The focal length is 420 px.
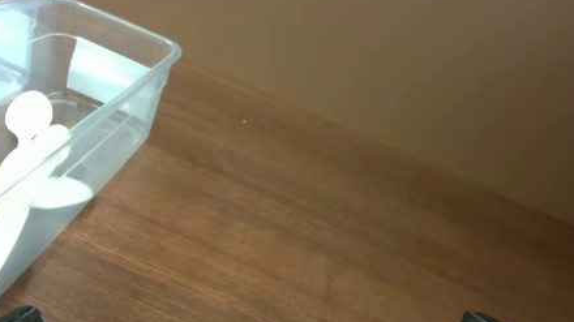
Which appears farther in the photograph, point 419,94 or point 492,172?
point 492,172

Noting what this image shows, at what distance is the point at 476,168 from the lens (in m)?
0.639

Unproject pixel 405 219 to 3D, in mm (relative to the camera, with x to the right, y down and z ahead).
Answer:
(134, 68, 498)

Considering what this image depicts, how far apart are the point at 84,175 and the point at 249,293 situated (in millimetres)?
151

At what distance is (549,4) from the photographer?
1.707ft

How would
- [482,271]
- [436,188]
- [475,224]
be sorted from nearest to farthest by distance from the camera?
[482,271]
[475,224]
[436,188]

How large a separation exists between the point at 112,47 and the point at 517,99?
19.80 inches

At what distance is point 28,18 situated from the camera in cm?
35.2

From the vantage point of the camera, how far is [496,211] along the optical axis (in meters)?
0.611

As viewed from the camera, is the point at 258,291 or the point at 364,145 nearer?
the point at 258,291

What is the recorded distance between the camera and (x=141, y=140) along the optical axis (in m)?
0.409

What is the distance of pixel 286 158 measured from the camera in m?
0.502

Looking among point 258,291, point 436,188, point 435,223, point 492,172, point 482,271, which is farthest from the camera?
point 492,172

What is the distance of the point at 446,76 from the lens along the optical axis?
57.7cm

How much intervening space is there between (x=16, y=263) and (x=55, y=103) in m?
0.210

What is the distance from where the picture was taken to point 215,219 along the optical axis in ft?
1.217

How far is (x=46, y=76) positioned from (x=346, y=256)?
13.69 inches

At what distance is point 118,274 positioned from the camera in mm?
285

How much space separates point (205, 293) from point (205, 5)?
0.411 m

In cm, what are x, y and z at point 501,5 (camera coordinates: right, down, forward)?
(25.2, -18.3, 52.7)

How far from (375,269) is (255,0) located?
37.1cm

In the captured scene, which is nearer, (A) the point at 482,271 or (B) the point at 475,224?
(A) the point at 482,271

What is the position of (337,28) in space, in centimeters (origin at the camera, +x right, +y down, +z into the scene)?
(6.4, -17.3, 56.4)
